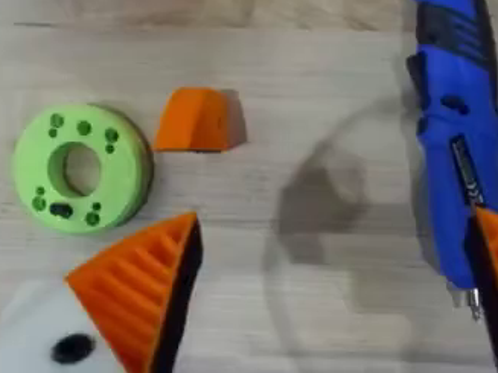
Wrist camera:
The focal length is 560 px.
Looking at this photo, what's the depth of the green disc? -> ~37.0 centimetres
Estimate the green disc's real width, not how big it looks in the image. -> ~9.1 centimetres
